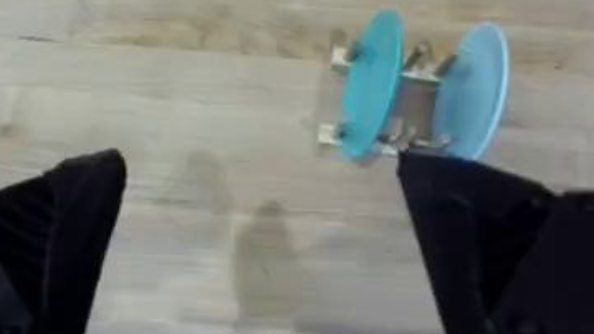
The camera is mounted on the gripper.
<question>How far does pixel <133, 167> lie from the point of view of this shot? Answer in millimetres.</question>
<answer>That's 505 mm.</answer>
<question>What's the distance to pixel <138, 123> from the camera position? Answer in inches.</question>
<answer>20.1 in, roughly.</answer>
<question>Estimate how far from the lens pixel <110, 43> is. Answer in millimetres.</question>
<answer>It's about 520 mm away.</answer>
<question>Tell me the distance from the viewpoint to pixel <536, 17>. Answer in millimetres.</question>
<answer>538 mm or so.</answer>
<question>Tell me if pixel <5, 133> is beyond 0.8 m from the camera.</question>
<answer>No</answer>
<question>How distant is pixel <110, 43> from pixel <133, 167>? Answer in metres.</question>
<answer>~0.114 m</answer>
